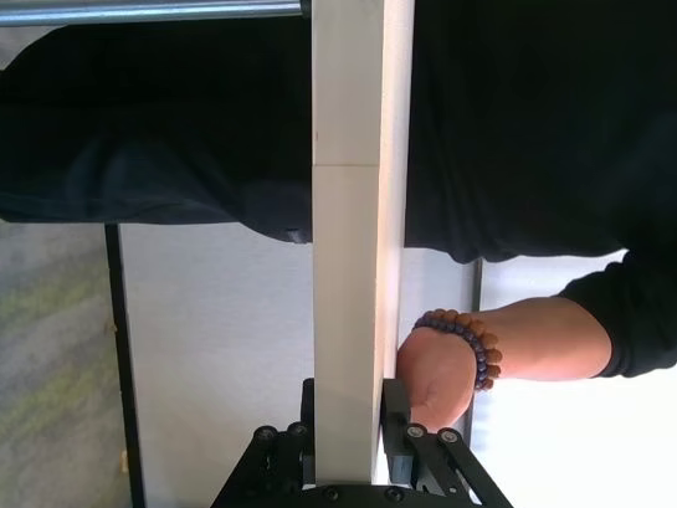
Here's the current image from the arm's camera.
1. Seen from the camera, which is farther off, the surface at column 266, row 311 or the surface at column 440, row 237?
My answer is the surface at column 266, row 311.
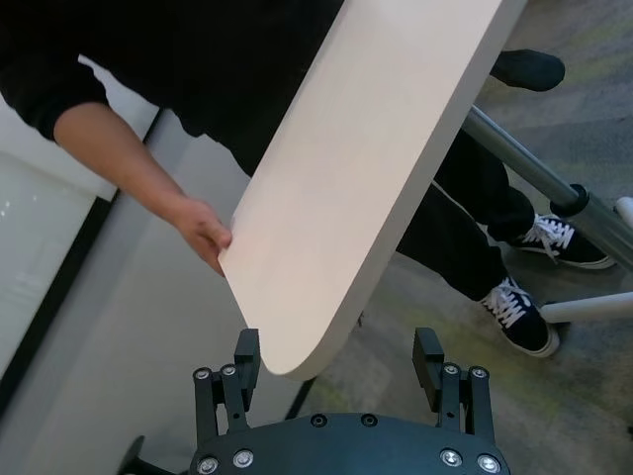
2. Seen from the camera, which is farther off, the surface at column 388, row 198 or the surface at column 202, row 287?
My answer is the surface at column 202, row 287.
